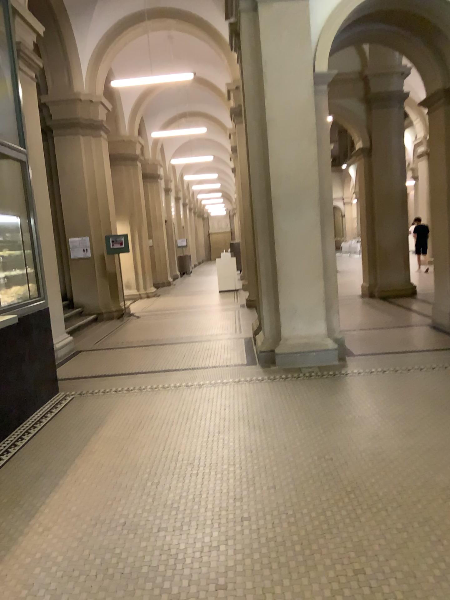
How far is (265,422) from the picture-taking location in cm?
394

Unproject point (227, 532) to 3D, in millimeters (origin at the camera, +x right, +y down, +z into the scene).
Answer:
(7, 1164, 2480)

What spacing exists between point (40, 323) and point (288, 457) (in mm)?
2843

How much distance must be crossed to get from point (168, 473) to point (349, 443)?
1.23 metres

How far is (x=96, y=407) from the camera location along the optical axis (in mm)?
4574

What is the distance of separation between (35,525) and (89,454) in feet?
2.90

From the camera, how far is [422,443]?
329cm

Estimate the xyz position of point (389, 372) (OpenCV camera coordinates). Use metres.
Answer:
(1.63, 0.74, 4.98)

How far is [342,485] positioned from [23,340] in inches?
125

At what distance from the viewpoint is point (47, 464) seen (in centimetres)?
346

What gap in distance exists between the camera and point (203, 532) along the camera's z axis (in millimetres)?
2498

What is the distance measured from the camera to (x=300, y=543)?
2334 millimetres

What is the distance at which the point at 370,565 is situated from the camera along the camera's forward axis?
2.15 meters

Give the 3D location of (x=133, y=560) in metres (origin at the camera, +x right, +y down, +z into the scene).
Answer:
(-0.43, 1.22, 2.32)

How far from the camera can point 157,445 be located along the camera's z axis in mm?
3641

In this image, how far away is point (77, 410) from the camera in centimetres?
455
